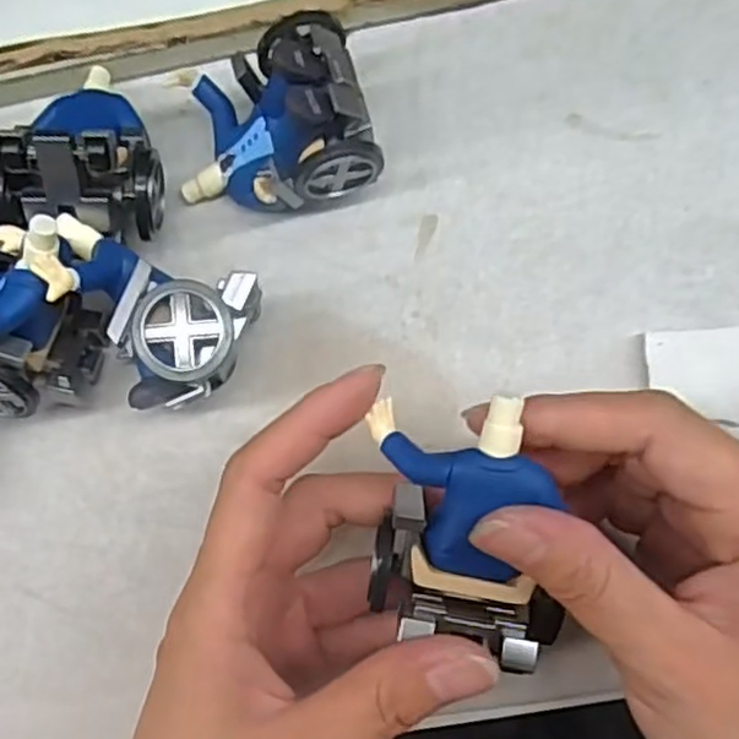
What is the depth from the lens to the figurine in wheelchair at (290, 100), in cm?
24.5
